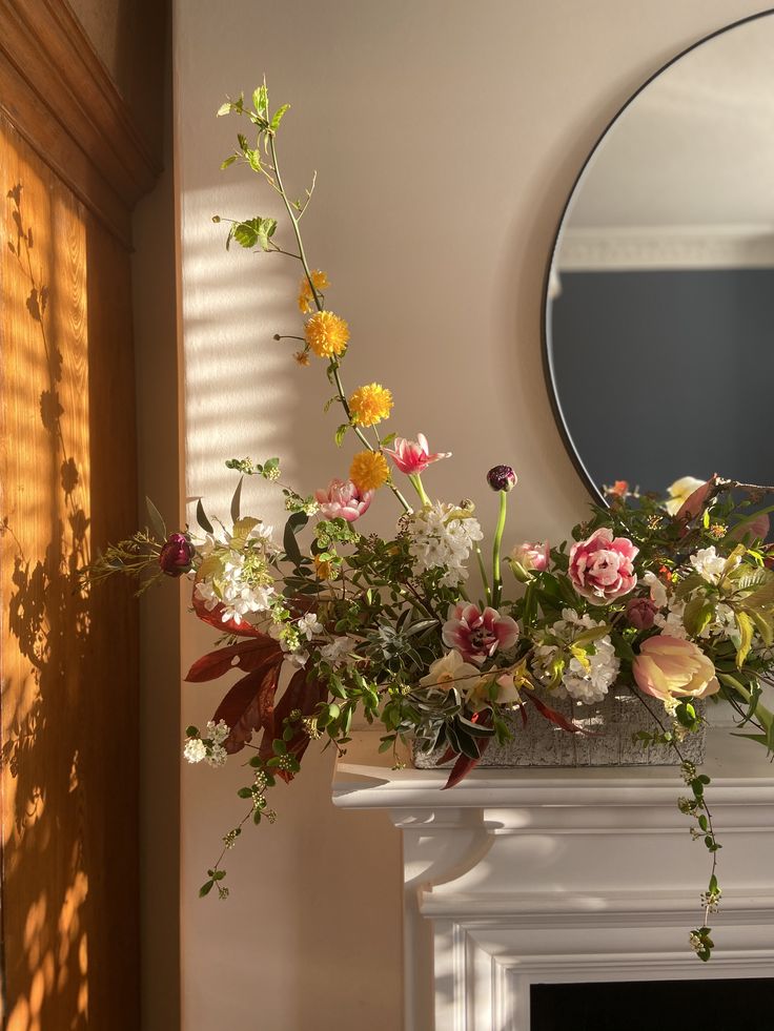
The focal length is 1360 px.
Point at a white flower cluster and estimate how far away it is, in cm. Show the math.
Pixel: (238, 572)
Endpoints: (224, 622), (250, 519)
Size in pixels = √((250 - 224)² + (622 - 519)²) = 106 px
Actual size ≈ 8.6 cm
Distance = focal length · actual size / size in pixels = 1360 · 8.6 / 106 = 110.3 cm
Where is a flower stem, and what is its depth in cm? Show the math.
Pixel: (319, 309)
Endpoints: (268, 136), (404, 511)
Size in pixels = √((404 - 268)² + (511 - 136)²) = 399 px
Actual size ≈ 34.5 cm
Distance = focal length · actual size / size in pixels = 1360 · 34.5 / 399 = 117.6 cm
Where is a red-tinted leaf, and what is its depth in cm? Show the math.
Pixel: (288, 702)
Endpoints: (278, 775), (310, 674)
Size in pixels = √((310 - 278)² + (775 - 674)²) = 106 px
Actual size ≈ 9.2 cm
Distance = focal length · actual size / size in pixels = 1360 · 9.2 / 106 = 118.0 cm
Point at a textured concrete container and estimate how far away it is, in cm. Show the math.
Pixel: (588, 745)
Endpoints: (413, 751), (704, 730)
Size in pixels = √((704 - 413)² + (751 - 730)²) = 292 px
Actual size ≈ 25.2 cm
Distance = focal length · actual size / size in pixels = 1360 · 25.2 / 292 = 117.4 cm
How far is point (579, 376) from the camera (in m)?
1.329
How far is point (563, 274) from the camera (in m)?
1.328
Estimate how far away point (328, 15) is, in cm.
132.9
